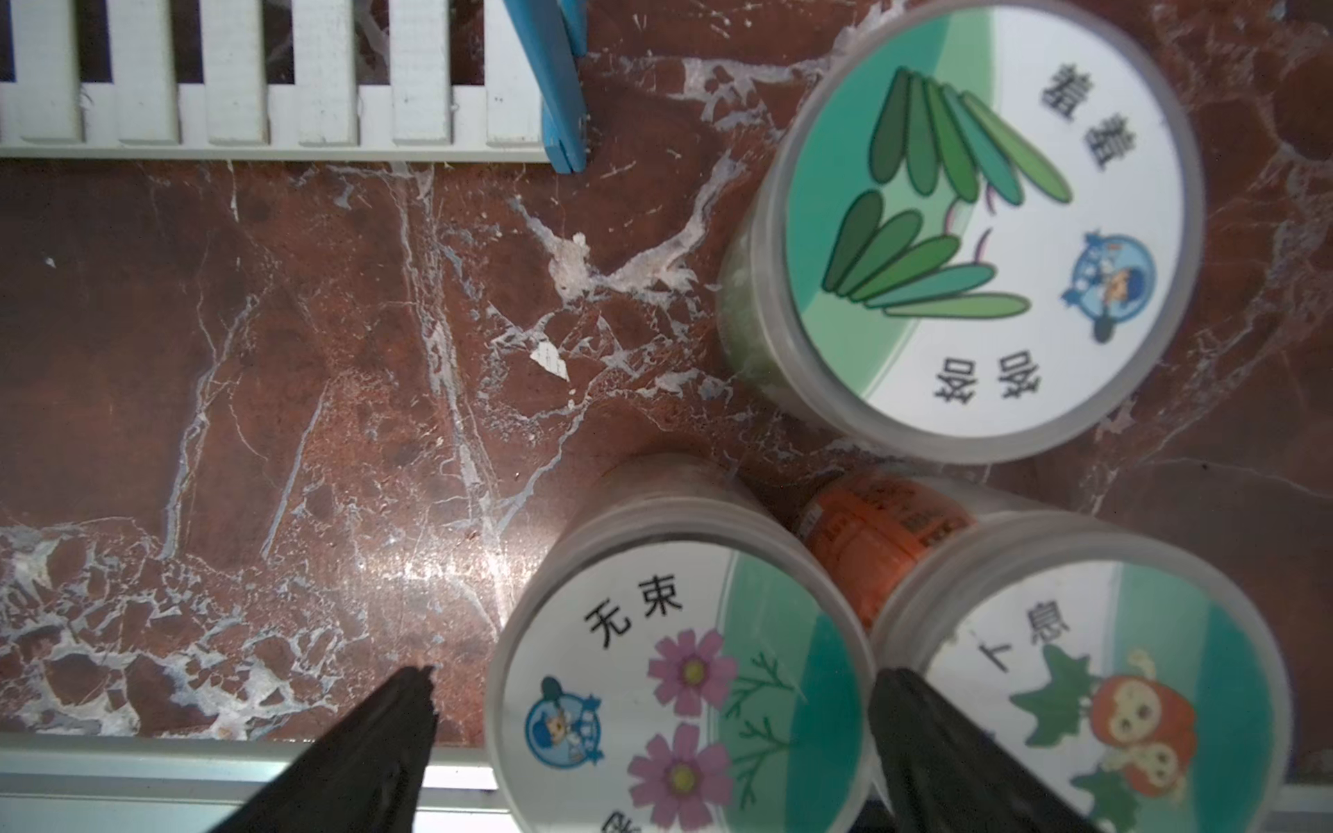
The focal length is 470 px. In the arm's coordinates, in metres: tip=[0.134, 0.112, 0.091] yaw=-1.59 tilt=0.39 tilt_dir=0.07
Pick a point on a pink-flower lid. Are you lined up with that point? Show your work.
Pink-flower lid: at (677, 686)
Going straight down, the gripper lands at: (655, 679)
Offset right in the image: about 0.004 m
Offset up in the image: about -0.002 m
Image right, in the arm's axes = (cos(yaw), sin(yaw)) = (cos(-1.59), sin(-1.59)) = (-0.019, -1.000)
Image up, in the arm's axes = (-sin(yaw), cos(yaw)) = (1.000, -0.019)
Move = offset right * image right + offset up * image up = 0.004 * (-0.019, -1.000) + (-0.002) * (1.000, -0.019) = (-0.002, -0.004) m
Target = tip + move = (0.134, 0.112) + (-0.002, -0.004) = (0.132, 0.108) m
Length of the move = sqrt((-0.002)^2 + (-0.004)^2) = 0.004 m
Lined up (within 0.02 m)? 0.004 < 0.02, so yes
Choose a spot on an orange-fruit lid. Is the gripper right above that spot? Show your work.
Orange-fruit lid: at (1082, 693)
Going straight down, the gripper lands at: (655, 679)
Offset right in the image: about 0.088 m
Offset up in the image: about -0.002 m
Image right, in the arm's axes = (cos(yaw), sin(yaw)) = (cos(-1.59), sin(-1.59)) = (-0.019, -1.000)
Image up, in the arm's axes = (-sin(yaw), cos(yaw)) = (1.000, -0.019)
Move = offset right * image right + offset up * image up = 0.088 * (-0.019, -1.000) + (-0.002) * (1.000, -0.019) = (-0.004, -0.088) m
Target = tip + move = (0.134, 0.112) + (-0.004, -0.088) = (0.130, 0.024) m
Length of the move = sqrt((-0.004)^2 + (-0.088)^2) = 0.088 m
Lined up (within 0.02 m)? 0.088 >= 0.02, so no
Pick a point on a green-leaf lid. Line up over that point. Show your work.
Green-leaf lid: at (988, 238)
Going straight down, the gripper lands at: (655, 679)
Offset right in the image: about 0.063 m
Offset up in the image: about 0.083 m
Image right, in the arm's axes = (cos(yaw), sin(yaw)) = (cos(-1.59), sin(-1.59)) = (-0.019, -1.000)
Image up, in the arm's axes = (-sin(yaw), cos(yaw)) = (1.000, -0.019)
Move = offset right * image right + offset up * image up = 0.063 * (-0.019, -1.000) + 0.083 * (1.000, -0.019) = (0.082, -0.065) m
Target = tip + move = (0.134, 0.112) + (0.082, -0.065) = (0.216, 0.047) m
Length of the move = sqrt(0.082^2 + (-0.065)^2) = 0.105 m
Lined up before moving (within 0.02 m)? 0.105 >= 0.02, so no
